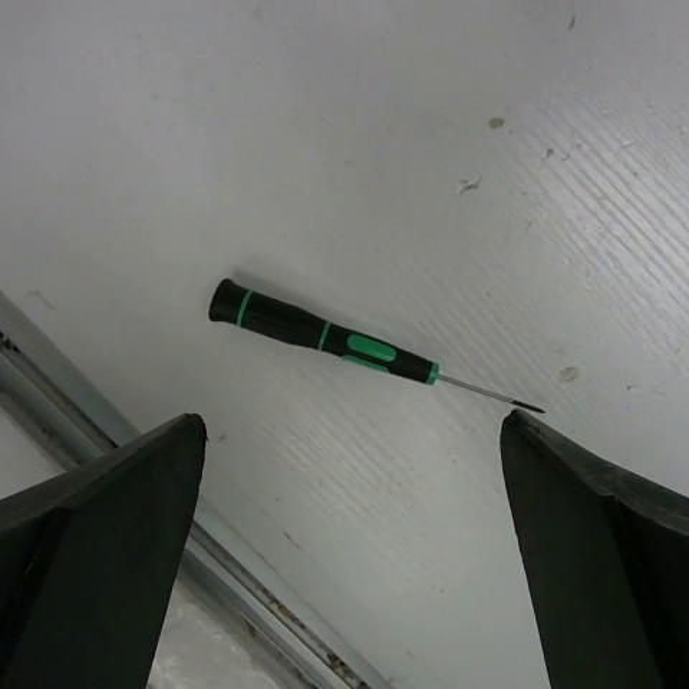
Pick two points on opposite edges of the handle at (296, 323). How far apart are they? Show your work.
Physical size ≈ 9.7 cm
Edge pixels: (212, 298), (438, 365)
Size in pixels = √((438 - 212)² + (365 - 298)²) = 236 px
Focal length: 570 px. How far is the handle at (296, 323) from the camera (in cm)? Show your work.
Depth = focal length × physical size / size in pixels = 570 × 9.7 / 236 = 23.4 cm
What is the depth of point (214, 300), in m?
0.233
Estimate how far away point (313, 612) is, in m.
0.269
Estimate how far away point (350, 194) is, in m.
0.235
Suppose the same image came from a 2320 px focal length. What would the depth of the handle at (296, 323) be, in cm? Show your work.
Depth = focal length × physical size / size in pixels = 2320 × 9.7 / 236 = 95.4 cm
